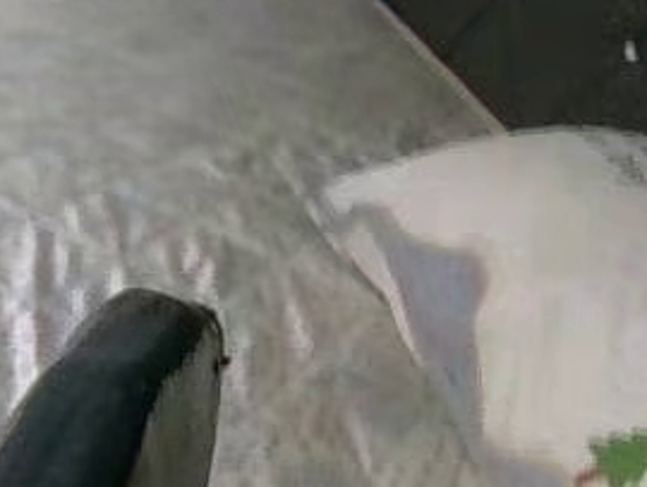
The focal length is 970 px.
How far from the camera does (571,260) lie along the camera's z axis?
25.45 inches

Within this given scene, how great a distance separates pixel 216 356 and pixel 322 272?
0.744 metres

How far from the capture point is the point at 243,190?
94.3 cm

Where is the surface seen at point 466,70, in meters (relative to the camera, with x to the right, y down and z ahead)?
(0.186, -0.223, 1.263)

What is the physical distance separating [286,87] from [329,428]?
1.937ft

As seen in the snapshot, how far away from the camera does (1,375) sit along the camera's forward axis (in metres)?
0.665

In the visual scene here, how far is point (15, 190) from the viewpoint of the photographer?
0.871 m

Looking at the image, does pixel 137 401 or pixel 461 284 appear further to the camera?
pixel 461 284

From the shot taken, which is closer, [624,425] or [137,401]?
[137,401]

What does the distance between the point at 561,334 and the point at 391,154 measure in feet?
1.631

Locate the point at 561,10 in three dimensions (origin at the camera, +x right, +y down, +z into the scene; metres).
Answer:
(0.261, -0.254, 1.061)

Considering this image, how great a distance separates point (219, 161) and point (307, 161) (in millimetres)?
94

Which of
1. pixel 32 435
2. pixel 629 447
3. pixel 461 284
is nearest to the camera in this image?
pixel 32 435

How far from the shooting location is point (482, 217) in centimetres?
71.8

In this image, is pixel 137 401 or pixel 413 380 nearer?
pixel 137 401

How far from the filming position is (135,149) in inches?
38.43

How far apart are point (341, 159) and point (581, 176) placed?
35.9 cm

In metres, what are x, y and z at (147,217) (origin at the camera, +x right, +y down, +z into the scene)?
(-0.154, -0.023, 0.870)

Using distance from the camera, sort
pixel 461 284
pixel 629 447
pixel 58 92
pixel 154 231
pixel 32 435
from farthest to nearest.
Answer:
pixel 58 92, pixel 154 231, pixel 461 284, pixel 629 447, pixel 32 435

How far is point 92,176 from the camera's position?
91.5 cm

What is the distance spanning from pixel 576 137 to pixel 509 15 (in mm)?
420

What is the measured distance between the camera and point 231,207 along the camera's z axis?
0.912 meters

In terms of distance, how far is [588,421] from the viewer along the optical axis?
0.550m
